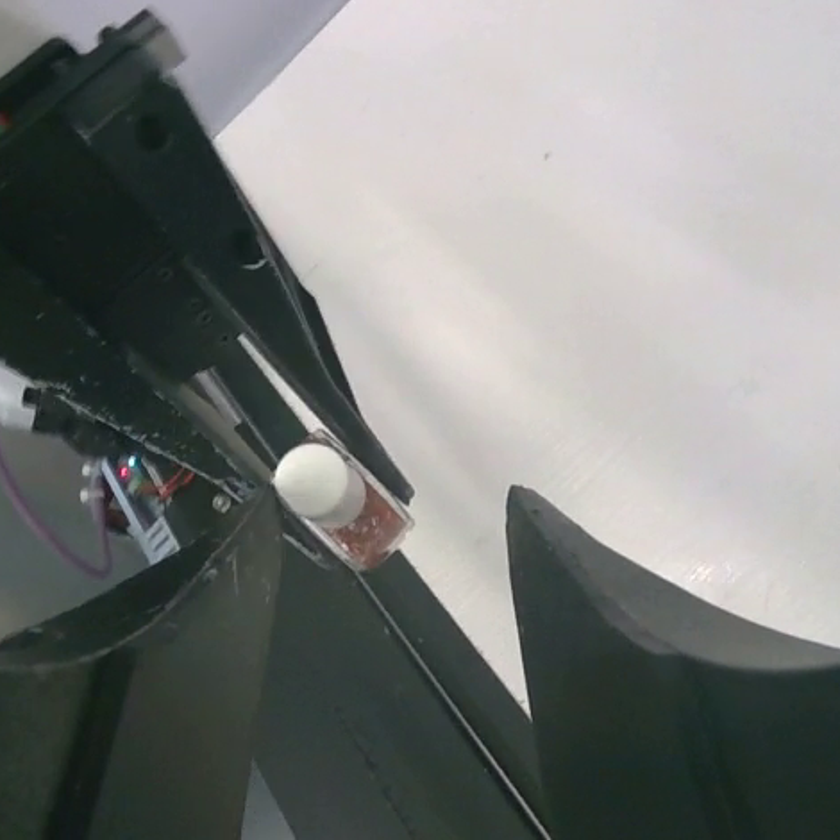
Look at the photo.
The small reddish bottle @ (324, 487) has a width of 2 centimetres.
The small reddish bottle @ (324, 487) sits 17 centimetres from the camera.
